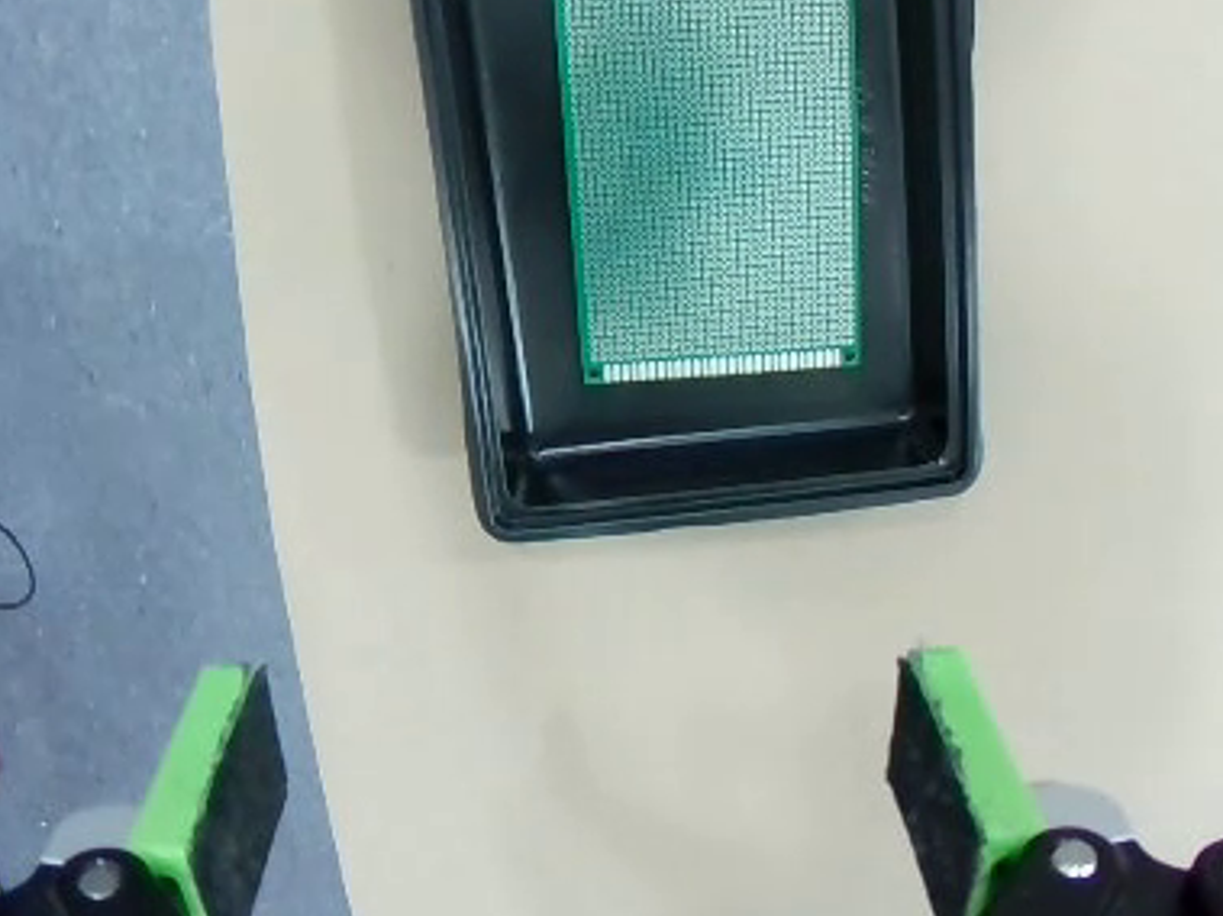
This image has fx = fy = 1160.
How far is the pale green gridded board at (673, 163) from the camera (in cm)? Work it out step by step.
Physical size ≈ 7.9 cm
Edge pixels: (570, 169), (856, 153)
Apparent size = √((856 - 570)² + (169 - 153)²) = 286 px
Distance from the camera = focal length × physical size / apparent size = 1160 × 7.9 / 286 = 32.0 cm
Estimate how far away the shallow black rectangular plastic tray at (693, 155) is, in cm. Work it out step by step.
Physical size ≈ 13.3 cm
Edge pixels: (442, 180), (968, 128)
Apparent size = √((968 - 442)² + (180 - 128)²) = 529 px
Distance from the camera = focal length × physical size / apparent size = 1160 × 13.3 / 529 = 29.2 cm
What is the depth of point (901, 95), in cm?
30.2
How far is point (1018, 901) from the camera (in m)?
0.092
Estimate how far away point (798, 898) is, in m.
0.400
